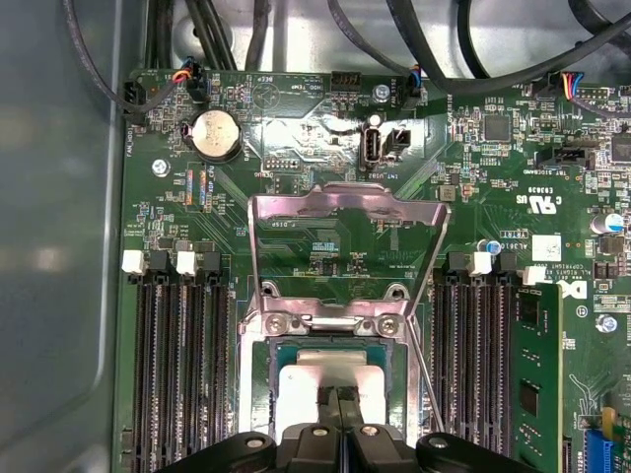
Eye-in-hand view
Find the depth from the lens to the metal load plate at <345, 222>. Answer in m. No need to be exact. 0.17 m
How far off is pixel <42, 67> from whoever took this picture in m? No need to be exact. 0.12 m
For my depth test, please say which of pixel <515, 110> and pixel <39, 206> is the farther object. pixel <515, 110>
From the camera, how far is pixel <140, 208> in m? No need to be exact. 0.17 m
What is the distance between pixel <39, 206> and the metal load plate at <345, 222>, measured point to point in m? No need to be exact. 0.11 m
